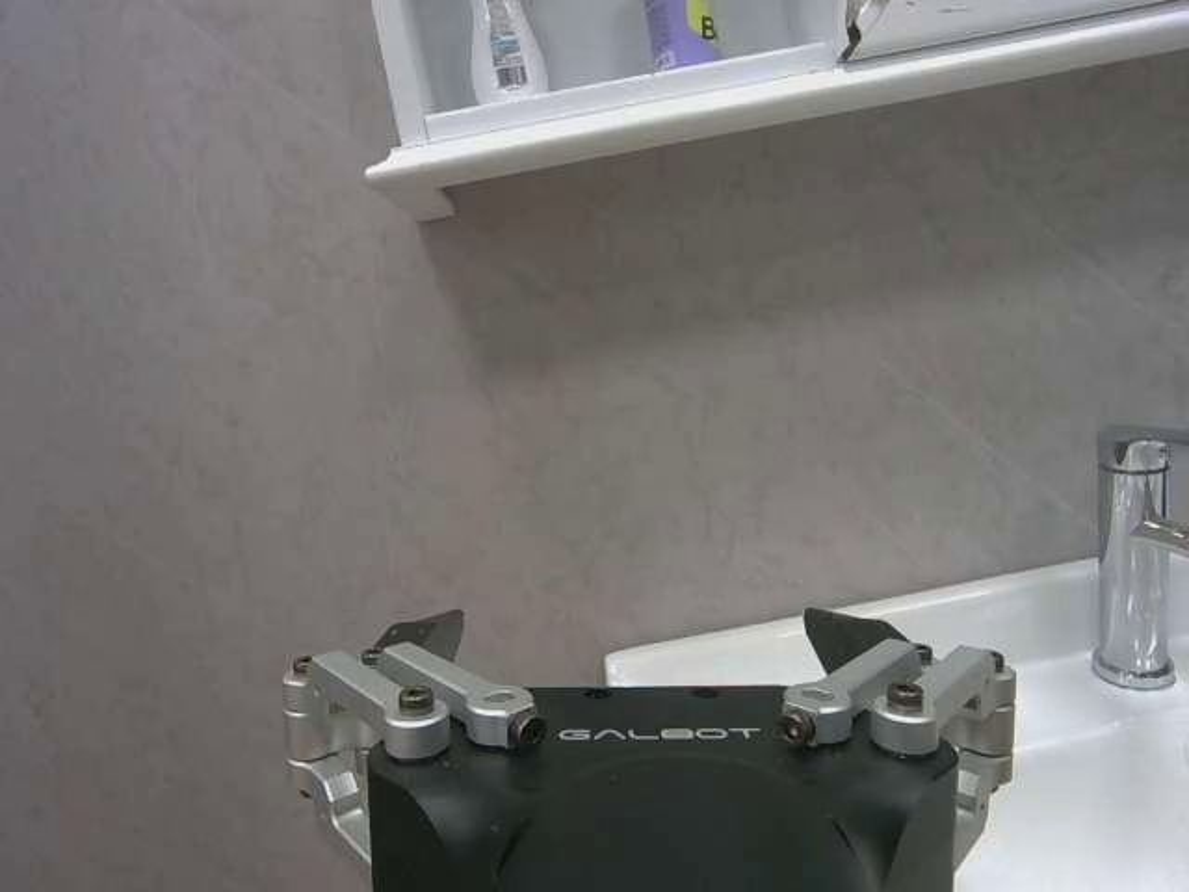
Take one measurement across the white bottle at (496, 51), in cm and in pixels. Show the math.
Real span ≈ 4.3 cm
Edge pixels: (472, 52), (539, 50)
Span in the image = sqrt((539 - 472)^2 + (52 - 50)^2) = 67 px
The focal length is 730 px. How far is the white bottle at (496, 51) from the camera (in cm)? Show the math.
Depth = focal length * real span / span in the image = 730 * 4.3 / 67 = 46.9 cm
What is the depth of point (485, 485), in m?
0.577
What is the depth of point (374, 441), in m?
0.569
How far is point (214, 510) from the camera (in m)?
0.573
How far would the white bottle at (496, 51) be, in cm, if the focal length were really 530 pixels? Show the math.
Depth = focal length * real span / span in the image = 530 * 4.3 / 67 = 34.0 cm
